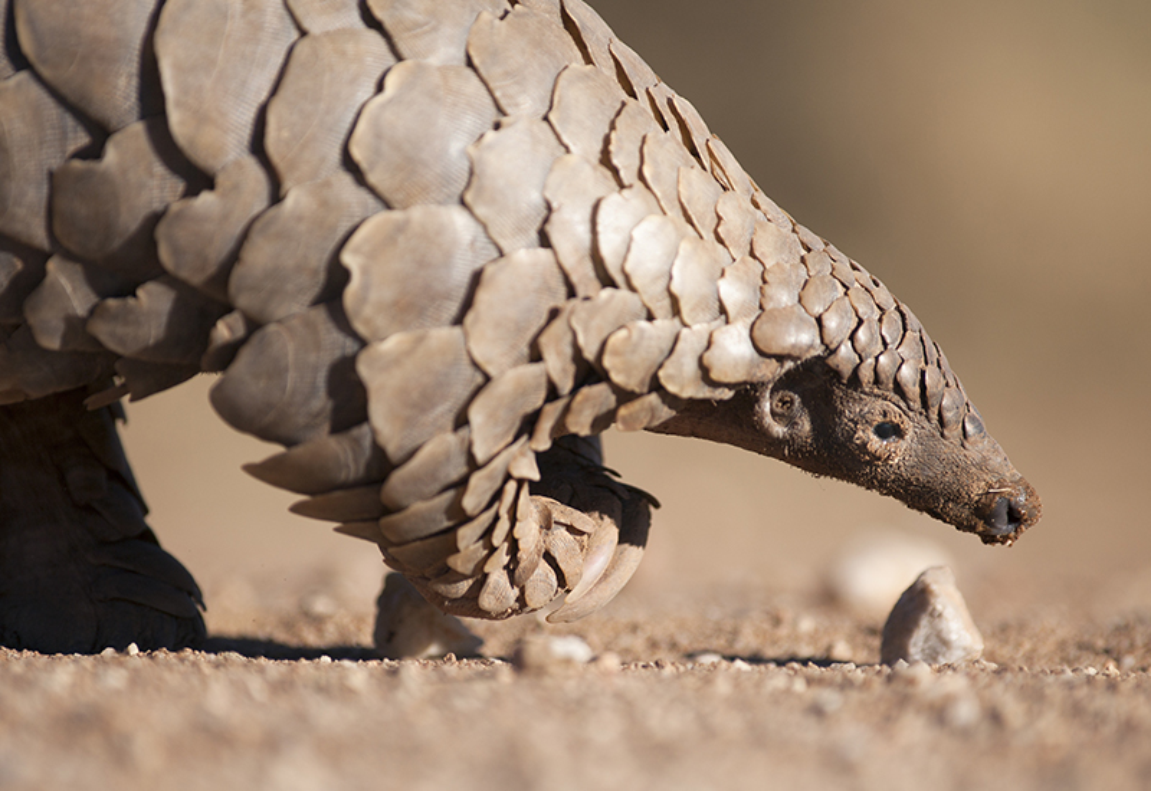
Query: Tell me how far into the scene the small rock near x=879, y=570 sits, measured from the camera.
Result: Around 21.4 inches.
